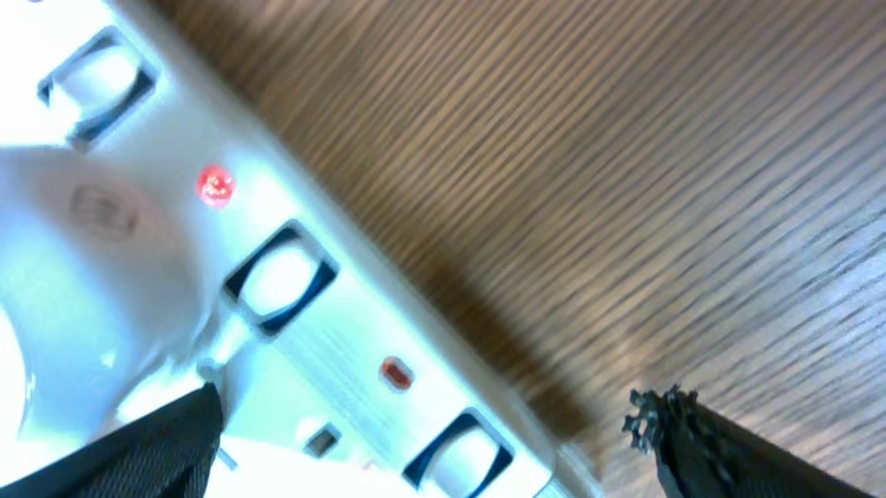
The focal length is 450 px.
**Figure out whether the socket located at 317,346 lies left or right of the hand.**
left

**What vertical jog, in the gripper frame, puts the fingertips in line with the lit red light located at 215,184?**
Up 4.5 cm

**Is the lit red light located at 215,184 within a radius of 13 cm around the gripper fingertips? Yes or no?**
Yes

